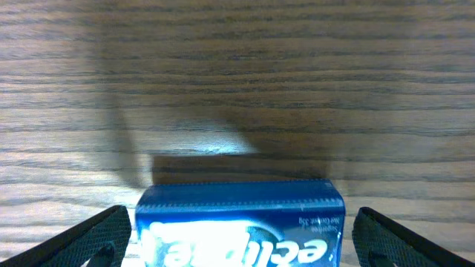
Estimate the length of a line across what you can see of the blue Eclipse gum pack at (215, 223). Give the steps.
Physical span ~ 7.7 cm
Opposite edges: (136, 223), (343, 223)
Span in pixels = 343 - 136 = 207 px
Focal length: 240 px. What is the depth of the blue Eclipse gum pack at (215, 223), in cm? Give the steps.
Depth = focal length * physical span / span in pixels = 240 * 7.7 / 207 = 8.9 cm
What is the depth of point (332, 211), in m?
0.09
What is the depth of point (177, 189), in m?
0.10
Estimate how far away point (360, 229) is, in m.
0.09
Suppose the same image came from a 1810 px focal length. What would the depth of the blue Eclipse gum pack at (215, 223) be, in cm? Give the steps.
Depth = focal length * physical span / span in pixels = 1810 * 7.7 / 207 = 67.3 cm
